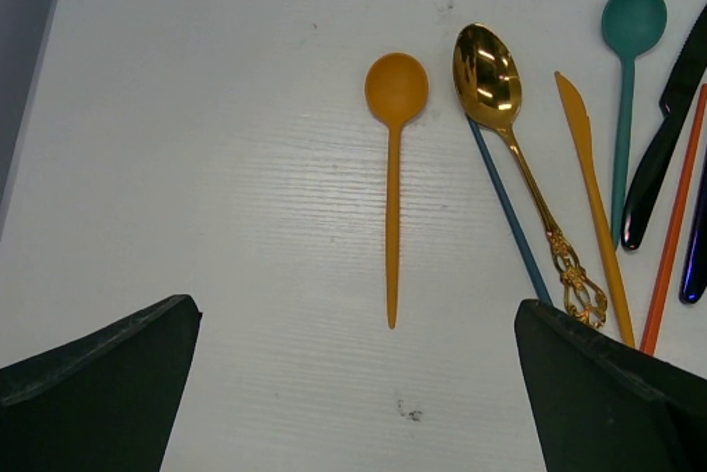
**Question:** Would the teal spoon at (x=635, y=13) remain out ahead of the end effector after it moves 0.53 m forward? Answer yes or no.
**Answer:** no

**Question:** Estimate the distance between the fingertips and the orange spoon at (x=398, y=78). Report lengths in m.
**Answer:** 0.239 m

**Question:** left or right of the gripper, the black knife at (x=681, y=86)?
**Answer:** right

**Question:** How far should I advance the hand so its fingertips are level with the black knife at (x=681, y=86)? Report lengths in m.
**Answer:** 0.223 m

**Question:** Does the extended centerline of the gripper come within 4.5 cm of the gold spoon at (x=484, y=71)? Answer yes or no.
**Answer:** no

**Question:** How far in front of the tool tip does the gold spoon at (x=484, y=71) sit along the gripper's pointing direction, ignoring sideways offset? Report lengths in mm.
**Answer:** 218 mm

